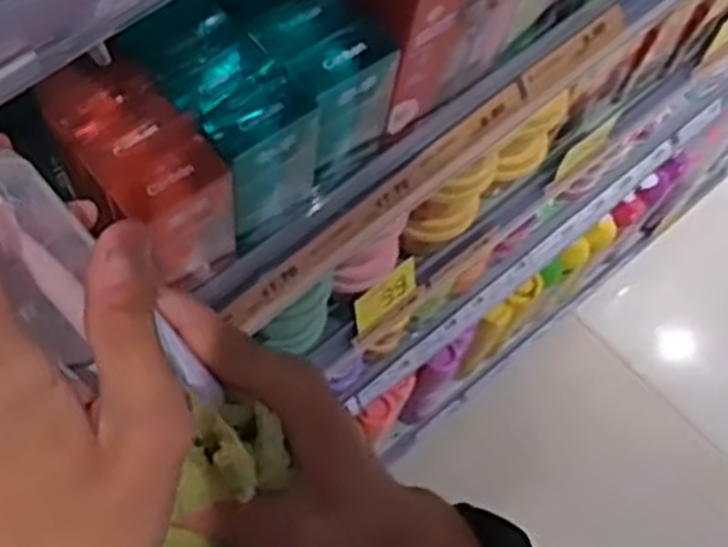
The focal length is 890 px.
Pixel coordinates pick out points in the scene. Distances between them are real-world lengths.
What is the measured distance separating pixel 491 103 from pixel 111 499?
415 millimetres

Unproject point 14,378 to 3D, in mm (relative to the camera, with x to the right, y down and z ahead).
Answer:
(-85, 26, 207)

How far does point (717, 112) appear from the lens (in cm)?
140.7

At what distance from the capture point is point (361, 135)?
0.508 metres

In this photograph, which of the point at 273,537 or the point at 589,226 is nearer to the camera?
the point at 273,537

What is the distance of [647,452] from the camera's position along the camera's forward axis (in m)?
1.720

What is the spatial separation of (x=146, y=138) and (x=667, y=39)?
0.638 meters

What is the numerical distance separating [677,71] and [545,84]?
437 millimetres

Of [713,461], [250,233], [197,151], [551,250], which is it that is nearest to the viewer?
[197,151]

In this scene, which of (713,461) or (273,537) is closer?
(273,537)

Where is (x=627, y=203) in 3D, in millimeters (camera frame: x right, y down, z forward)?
(366, -102, 1381)

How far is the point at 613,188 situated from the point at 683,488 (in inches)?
26.08

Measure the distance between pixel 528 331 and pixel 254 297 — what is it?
3.375 ft

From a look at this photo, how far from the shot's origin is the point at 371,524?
13.35 inches

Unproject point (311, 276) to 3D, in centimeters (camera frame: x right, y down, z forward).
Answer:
(-3.4, 0.1, 53.6)

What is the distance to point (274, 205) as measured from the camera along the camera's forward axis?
0.491 m

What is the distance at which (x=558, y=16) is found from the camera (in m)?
0.579

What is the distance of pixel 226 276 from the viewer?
492 mm

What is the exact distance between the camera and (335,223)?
52.9cm

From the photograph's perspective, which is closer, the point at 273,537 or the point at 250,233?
the point at 273,537

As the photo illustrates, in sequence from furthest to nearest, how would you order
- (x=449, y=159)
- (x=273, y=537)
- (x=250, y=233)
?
(x=449, y=159) > (x=250, y=233) > (x=273, y=537)

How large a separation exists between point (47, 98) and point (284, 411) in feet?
0.673

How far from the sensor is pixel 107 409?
0.236m
